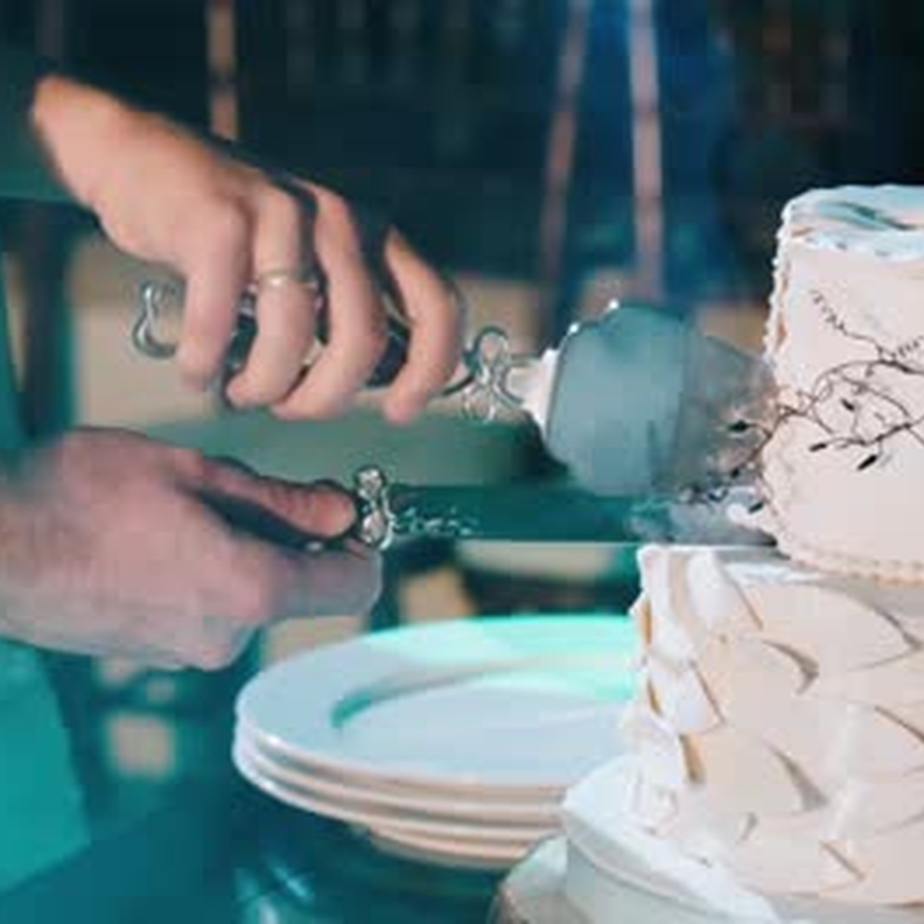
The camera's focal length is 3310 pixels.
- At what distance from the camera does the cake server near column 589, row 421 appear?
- About 106.1 centimeters
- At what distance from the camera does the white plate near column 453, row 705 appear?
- About 131.3 centimeters
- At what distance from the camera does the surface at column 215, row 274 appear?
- About 116.6 centimeters
